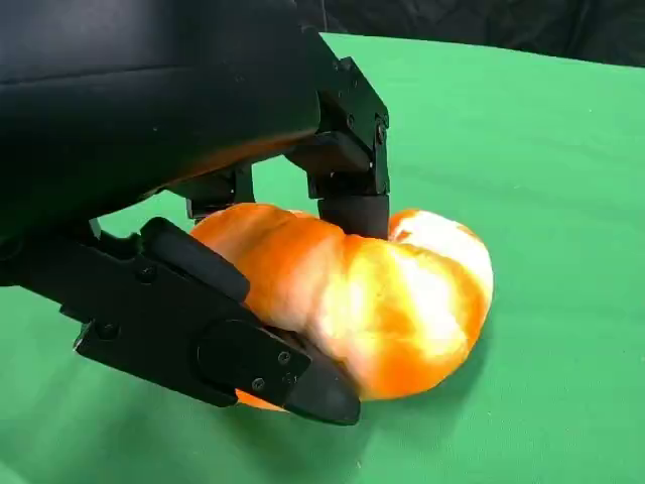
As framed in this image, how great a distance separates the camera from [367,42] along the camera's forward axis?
504 millimetres

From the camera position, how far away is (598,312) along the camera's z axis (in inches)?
6.34

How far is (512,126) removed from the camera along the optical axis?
0.295 meters

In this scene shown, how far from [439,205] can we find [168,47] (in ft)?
0.600

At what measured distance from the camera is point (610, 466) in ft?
0.402

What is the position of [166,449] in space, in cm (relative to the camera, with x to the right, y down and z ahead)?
(-5.5, 7.0, 13.3)

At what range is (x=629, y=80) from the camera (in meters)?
0.357

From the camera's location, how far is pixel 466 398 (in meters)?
0.139

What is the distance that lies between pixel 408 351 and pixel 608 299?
108 mm

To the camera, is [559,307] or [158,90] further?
[559,307]

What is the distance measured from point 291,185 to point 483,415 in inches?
6.74

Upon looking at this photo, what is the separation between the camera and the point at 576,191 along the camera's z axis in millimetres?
225

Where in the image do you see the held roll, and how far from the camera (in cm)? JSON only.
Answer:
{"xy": [388, 297], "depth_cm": 11.4}

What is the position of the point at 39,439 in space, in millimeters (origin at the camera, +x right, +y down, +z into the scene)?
(-101, 69, 138)

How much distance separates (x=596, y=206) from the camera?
0.213 meters

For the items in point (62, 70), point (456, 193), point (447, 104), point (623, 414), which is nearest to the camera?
point (62, 70)

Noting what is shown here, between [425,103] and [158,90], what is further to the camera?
[425,103]

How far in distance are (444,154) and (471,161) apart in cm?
1.9
